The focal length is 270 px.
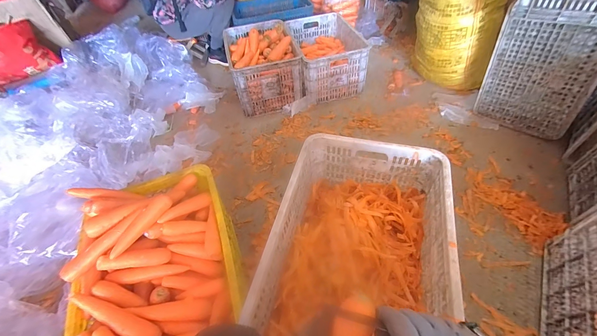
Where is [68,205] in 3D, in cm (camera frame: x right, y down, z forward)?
(-87.5, 14.3, 101.1)

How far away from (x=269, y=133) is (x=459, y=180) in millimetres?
907

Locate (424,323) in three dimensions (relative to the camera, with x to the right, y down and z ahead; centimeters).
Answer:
(12.7, 15.7, 26.8)

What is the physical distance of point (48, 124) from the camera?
125.4 cm

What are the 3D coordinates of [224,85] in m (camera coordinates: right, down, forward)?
(-0.515, -0.577, 1.851)

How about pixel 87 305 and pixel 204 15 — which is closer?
pixel 87 305

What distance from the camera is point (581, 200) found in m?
0.932

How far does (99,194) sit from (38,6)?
5.807ft

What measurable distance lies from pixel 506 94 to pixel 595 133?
35.3cm

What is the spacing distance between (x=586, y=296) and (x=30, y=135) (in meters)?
1.895

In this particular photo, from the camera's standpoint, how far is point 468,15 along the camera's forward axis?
4.132 ft

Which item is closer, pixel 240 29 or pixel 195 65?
pixel 240 29

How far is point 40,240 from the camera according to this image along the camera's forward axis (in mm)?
894

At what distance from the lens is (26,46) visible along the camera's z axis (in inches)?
63.89

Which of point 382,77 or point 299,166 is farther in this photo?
point 382,77

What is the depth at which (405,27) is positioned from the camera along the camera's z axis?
208.1 cm

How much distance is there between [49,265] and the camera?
0.966 metres

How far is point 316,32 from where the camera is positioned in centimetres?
186.1

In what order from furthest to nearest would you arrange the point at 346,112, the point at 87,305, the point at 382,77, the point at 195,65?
the point at 195,65 → the point at 382,77 → the point at 346,112 → the point at 87,305

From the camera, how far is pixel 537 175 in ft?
3.750

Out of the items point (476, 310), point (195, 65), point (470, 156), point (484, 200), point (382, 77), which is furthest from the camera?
point (195, 65)

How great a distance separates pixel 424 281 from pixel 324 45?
156.6cm

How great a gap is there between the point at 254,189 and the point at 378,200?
1.734 ft
